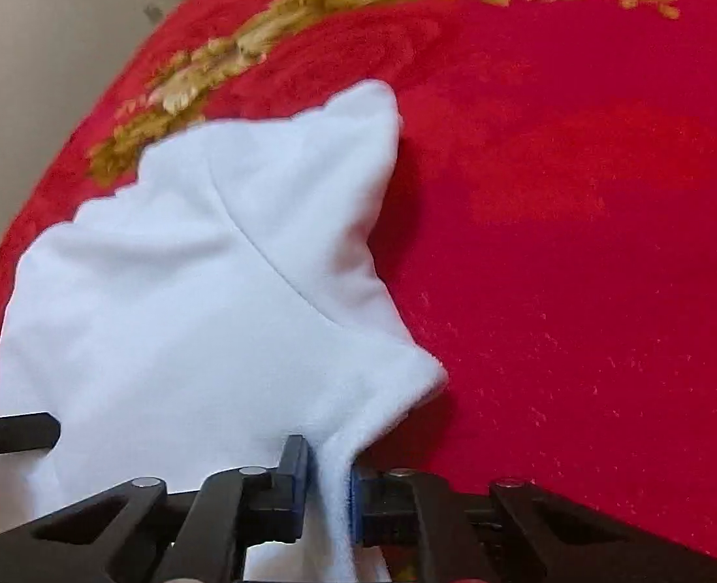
Roughly how far is the surface at (24,193) from the surface at (674,16) in the actual scene?
A) 1665 mm
B) 453 mm
C) 868 mm
D) 3195 mm
Answer: A)
Which is closer: the surface at (692,504), the surface at (674,16)?
A) the surface at (692,504)
B) the surface at (674,16)
Answer: A)
How far is the surface at (334,350) to the surface at (692,504)?
A) 67 mm
B) 129 mm
Answer: B)
How far is the surface at (578,49) from where the picture was taken?
A) 416 mm
B) 254 mm
Answer: B)
How far away from the viewer does the surface at (498,404) sit?
A) 461 mm
B) 99 mm
C) 276 mm
D) 165 mm
Answer: D)
